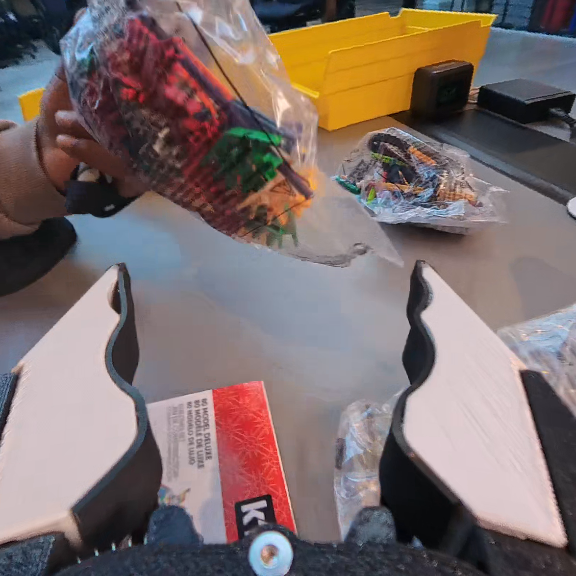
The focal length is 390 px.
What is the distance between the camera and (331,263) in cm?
15.6

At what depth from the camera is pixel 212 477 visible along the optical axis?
7.84 inches

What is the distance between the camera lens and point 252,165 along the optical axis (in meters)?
0.14

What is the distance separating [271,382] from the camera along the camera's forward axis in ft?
0.80

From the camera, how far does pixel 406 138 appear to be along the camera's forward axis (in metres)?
0.34

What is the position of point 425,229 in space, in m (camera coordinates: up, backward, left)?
(0.051, -0.362, -0.123)

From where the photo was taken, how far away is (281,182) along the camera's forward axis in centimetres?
14.2

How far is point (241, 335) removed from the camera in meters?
0.28

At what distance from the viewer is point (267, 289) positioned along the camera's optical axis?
316mm

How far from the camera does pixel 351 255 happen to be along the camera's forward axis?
15.0 centimetres

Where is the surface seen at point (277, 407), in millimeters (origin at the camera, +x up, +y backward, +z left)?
(-71, -230, 6)

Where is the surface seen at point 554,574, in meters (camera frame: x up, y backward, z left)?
(-0.039, -0.054, -0.036)
